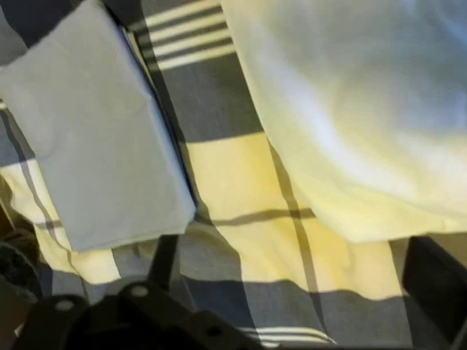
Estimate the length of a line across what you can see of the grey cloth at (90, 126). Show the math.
True size ≈ 20.4 cm
Edge pixels: (47, 36), (144, 239)
Size in pixels = √((144 - 47)² + (239 - 36)²) = 225 px
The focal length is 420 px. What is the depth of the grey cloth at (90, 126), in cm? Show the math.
Depth = focal length · true size / size in pixels = 420 · 20.4 / 225 = 38.1 cm
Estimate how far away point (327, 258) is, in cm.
35.6
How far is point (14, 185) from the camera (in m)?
0.499
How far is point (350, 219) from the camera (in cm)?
28.9
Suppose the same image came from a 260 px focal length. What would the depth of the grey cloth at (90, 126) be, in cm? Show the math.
Depth = focal length · true size / size in pixels = 260 · 20.4 / 225 = 23.6 cm
